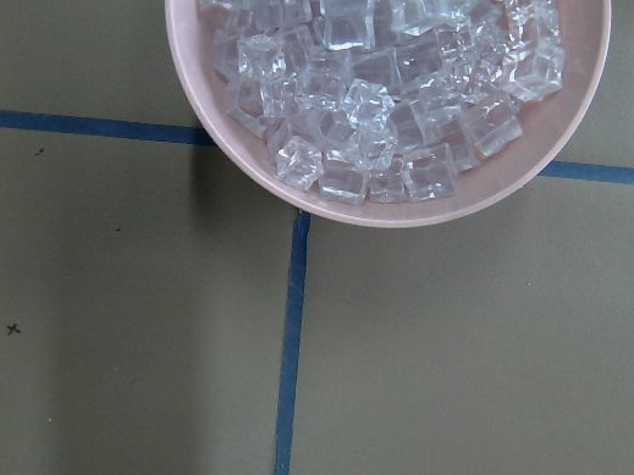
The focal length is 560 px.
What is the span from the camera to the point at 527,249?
0.35m

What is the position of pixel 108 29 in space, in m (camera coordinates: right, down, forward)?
(-0.125, -0.125, 0.338)

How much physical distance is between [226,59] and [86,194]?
0.412ft

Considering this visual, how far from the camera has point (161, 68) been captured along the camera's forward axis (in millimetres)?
340

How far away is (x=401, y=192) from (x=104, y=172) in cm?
17.8

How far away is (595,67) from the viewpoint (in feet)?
0.87

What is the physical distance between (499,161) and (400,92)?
0.06 meters

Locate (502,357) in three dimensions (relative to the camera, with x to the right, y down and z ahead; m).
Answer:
(0.116, 0.075, 0.355)

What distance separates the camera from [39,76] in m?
0.34

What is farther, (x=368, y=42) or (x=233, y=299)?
(x=233, y=299)

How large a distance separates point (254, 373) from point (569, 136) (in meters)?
0.22

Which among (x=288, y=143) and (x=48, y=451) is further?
(x=48, y=451)

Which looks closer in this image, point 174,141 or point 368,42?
point 368,42

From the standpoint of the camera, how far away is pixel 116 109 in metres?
0.34

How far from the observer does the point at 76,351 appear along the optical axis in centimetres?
33.9

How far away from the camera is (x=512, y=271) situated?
35.5 centimetres

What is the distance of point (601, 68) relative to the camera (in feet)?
0.86

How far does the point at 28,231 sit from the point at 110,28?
0.430 ft

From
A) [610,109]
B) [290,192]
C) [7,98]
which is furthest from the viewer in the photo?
[610,109]

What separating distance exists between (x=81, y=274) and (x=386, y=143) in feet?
0.65

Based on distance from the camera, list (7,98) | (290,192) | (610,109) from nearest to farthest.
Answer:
(290,192), (7,98), (610,109)

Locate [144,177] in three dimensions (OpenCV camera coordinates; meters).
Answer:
(-0.104, -0.036, 0.340)

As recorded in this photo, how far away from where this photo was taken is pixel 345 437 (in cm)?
34.9
